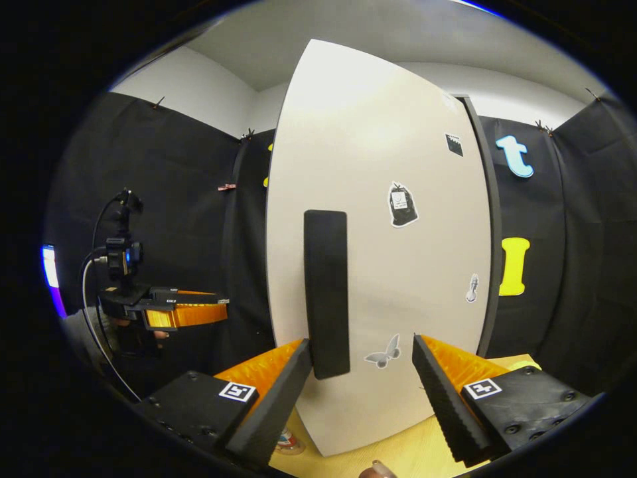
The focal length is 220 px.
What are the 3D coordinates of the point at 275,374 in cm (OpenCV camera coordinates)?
(-2.9, 8.4, 9.5)

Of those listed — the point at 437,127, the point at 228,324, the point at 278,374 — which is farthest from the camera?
the point at 228,324

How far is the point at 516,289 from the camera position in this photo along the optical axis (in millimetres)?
626

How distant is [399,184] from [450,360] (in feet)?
0.578

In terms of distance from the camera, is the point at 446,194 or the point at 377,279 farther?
the point at 446,194

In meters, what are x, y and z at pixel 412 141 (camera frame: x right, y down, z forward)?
(0.102, -0.129, 0.203)

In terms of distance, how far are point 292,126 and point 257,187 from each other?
107.1 centimetres

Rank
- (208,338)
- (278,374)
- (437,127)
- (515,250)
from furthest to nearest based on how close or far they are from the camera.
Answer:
(208,338), (515,250), (437,127), (278,374)

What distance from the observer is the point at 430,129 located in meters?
0.222

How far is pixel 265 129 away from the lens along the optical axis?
1.219 meters

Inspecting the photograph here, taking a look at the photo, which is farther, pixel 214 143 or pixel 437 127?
pixel 214 143

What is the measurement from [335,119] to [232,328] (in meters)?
1.366

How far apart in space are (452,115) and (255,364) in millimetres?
455

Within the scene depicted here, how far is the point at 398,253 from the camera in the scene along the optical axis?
18.5 centimetres

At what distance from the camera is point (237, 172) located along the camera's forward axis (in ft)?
4.005

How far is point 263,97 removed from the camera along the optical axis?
1.337 meters

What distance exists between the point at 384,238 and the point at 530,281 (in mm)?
1024

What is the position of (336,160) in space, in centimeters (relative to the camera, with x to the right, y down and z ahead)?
(1.3, -7.2, 16.3)

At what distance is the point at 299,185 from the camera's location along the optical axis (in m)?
0.149

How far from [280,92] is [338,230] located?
5.742 feet

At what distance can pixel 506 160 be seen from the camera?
0.660 metres

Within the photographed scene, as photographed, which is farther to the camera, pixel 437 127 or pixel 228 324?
pixel 228 324

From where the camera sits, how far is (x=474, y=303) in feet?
0.814
